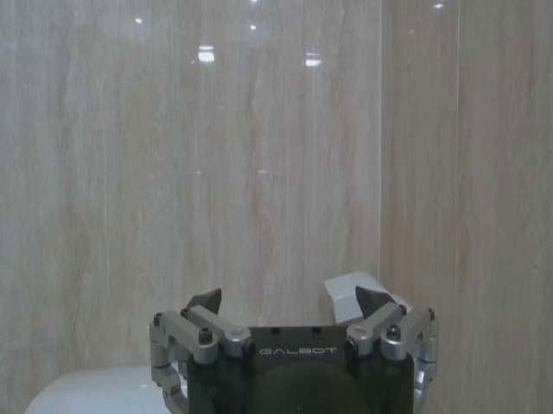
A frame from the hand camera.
Say the depth of the spot at pixel (248, 274). Reply in plain English. Answer: The camera is 63.3 centimeters from the spot at pixel (248, 274).
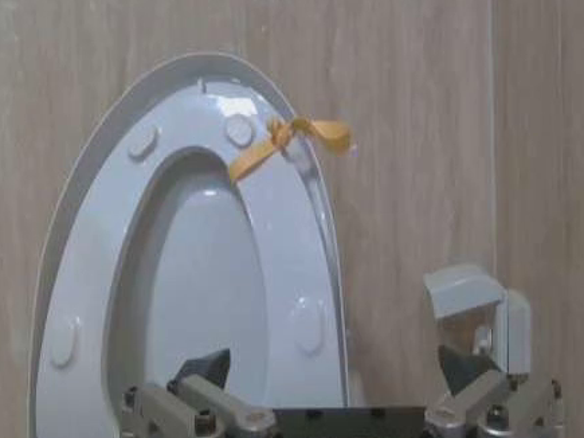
Say the depth of the lid located at (87, 249). Reply in plain English. Answer: The camera is 55.0 centimeters from the lid located at (87, 249).
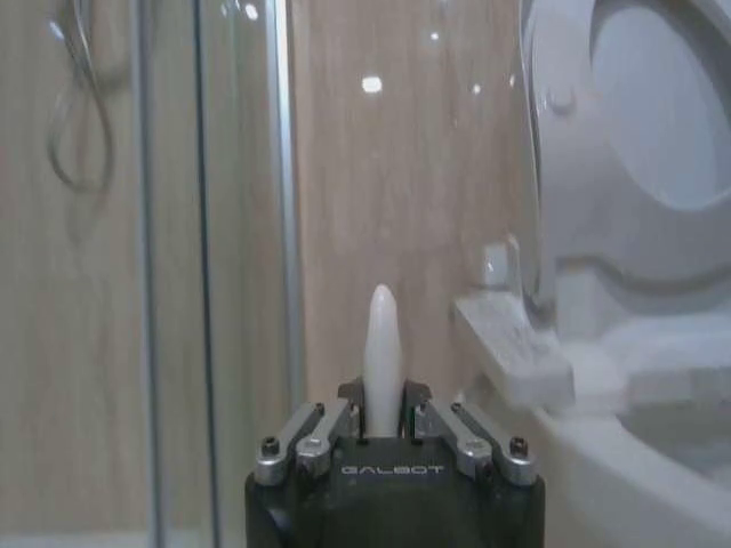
Say the depth of the spot at pixel (121, 107). Reply in plain English. Answer: The camera is 87.6 centimeters from the spot at pixel (121, 107).
